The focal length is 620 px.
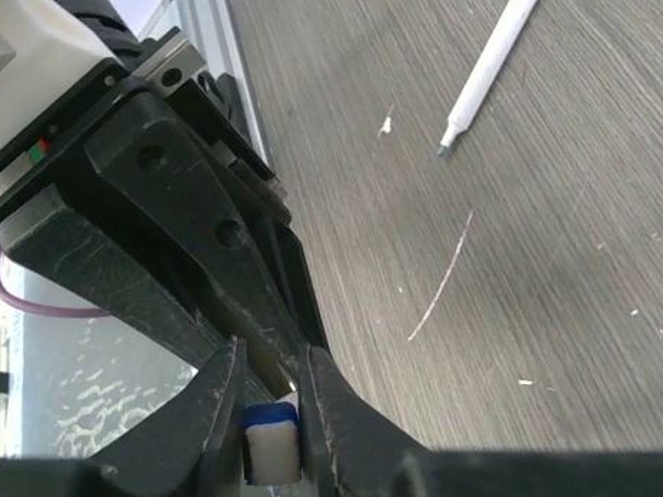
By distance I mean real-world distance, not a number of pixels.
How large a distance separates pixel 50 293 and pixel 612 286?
25.62 inches

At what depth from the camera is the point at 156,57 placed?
0.16m

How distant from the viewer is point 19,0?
14.0cm

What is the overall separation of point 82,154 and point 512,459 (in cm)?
14.5

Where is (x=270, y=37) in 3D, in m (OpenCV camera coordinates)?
(-0.053, -0.180, 0.536)

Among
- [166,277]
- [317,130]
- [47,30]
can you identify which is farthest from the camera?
[317,130]

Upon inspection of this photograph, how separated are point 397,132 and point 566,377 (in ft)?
0.61

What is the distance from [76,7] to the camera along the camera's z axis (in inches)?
8.29

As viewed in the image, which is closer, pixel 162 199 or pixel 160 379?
pixel 162 199

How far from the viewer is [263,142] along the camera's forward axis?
0.50m

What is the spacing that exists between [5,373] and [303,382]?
779mm

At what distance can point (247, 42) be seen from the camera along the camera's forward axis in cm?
56.1

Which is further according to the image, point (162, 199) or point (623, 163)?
point (623, 163)

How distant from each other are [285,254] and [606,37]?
0.698ft

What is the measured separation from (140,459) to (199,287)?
0.11 meters

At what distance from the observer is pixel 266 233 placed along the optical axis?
7.92 inches

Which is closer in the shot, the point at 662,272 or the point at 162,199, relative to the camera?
the point at 162,199

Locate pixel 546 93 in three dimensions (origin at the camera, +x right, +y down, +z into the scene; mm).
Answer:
(110, -80, 333)

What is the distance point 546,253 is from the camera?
1.011 ft

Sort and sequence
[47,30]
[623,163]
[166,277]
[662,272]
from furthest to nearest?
[623,163], [662,272], [166,277], [47,30]

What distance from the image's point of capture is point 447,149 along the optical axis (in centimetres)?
36.5

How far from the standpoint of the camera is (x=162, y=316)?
17.7 cm

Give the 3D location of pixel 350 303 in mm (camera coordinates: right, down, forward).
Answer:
(11, 35, 388)
